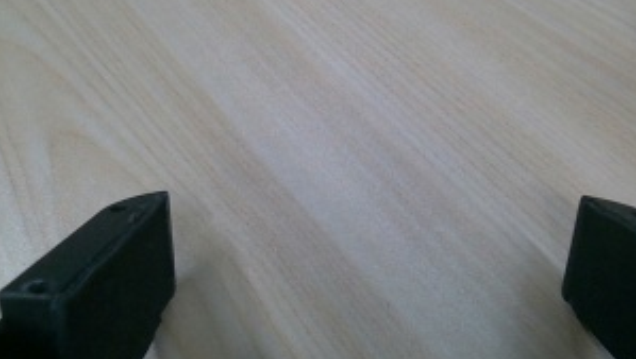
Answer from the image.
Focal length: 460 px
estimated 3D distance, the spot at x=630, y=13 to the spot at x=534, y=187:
74 mm
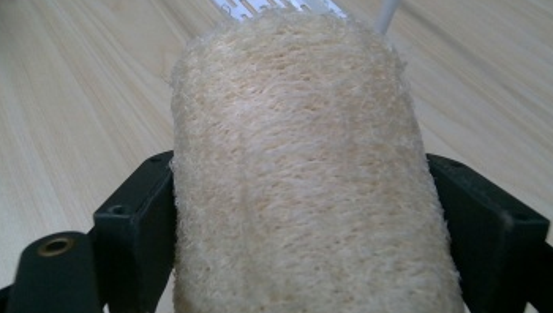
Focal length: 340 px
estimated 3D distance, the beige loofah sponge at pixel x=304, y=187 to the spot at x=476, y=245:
38 mm
